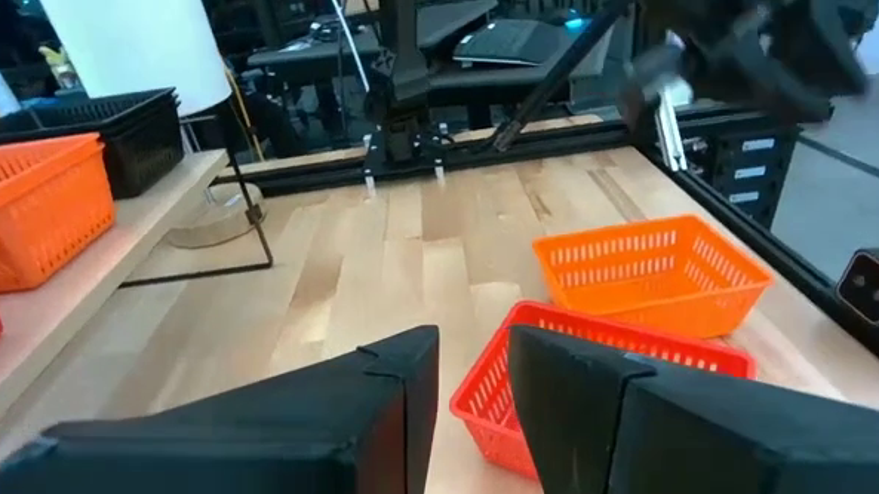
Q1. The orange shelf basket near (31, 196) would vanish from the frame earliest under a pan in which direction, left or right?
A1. Right

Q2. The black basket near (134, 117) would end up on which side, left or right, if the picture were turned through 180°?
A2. Right

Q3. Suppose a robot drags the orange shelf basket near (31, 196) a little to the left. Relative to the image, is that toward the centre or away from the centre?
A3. Away from the centre

